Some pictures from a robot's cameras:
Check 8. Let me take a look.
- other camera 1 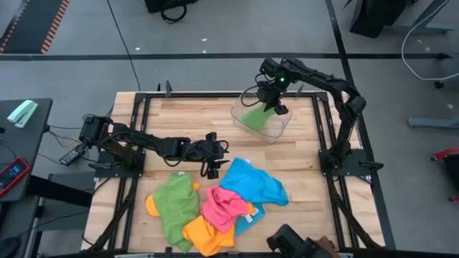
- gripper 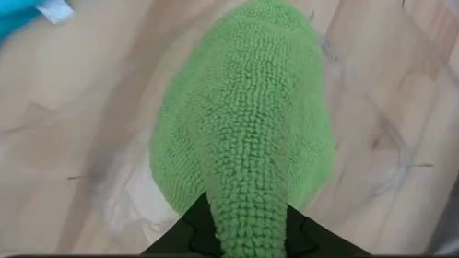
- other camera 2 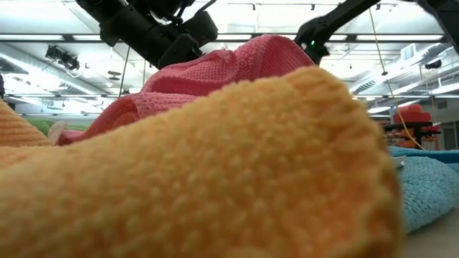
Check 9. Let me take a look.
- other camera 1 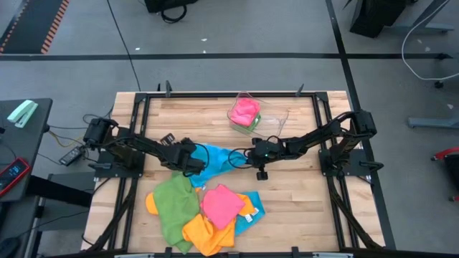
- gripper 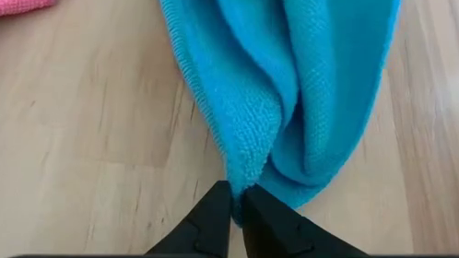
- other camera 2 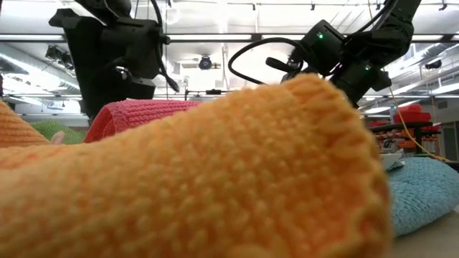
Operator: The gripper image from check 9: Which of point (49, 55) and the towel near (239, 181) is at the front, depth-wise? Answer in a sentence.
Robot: Of point (49, 55) and the towel near (239, 181), the camera is closer to the towel near (239, 181).
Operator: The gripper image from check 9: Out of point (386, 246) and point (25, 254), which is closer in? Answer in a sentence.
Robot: Between point (386, 246) and point (25, 254), the lens is nearest to point (25, 254).
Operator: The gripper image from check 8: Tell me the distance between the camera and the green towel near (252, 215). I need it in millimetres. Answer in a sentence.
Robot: The z-distance from the camera to the green towel near (252, 215) is 71 mm.
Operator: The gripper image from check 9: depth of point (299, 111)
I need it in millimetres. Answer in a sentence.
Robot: From the look of it, point (299, 111) is 126 mm from the camera.
